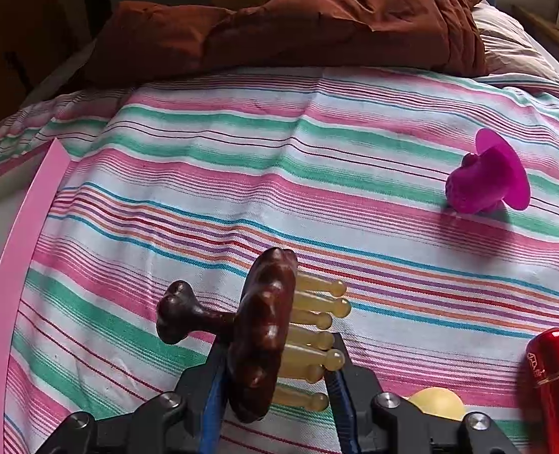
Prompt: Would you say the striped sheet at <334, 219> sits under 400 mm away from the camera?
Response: Yes.

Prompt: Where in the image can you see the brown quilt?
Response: <334, 2>

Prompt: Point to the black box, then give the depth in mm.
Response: Not in the image.

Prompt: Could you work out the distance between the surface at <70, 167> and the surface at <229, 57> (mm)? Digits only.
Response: 194

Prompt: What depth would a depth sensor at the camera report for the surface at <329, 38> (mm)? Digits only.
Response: 262

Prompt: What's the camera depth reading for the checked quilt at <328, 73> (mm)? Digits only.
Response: No checked quilt visible.

